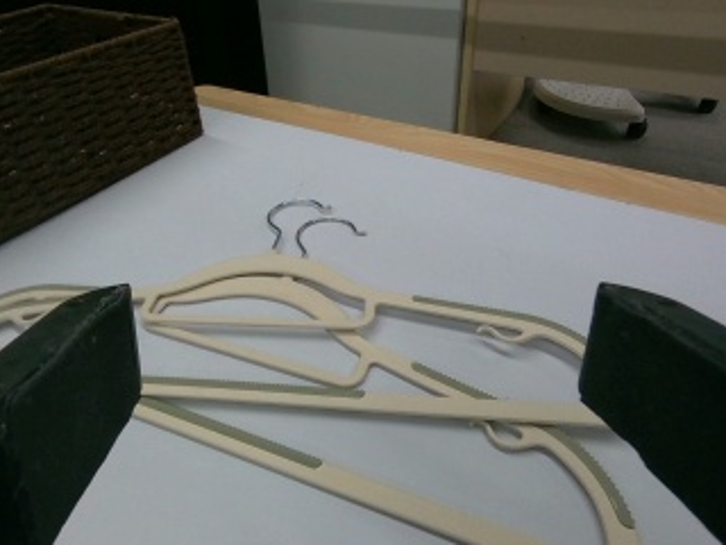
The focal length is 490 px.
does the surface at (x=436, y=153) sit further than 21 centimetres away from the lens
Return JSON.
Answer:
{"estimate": true}
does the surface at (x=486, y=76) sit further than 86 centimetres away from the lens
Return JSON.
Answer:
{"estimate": true}
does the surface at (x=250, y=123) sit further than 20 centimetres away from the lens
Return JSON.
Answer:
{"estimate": true}
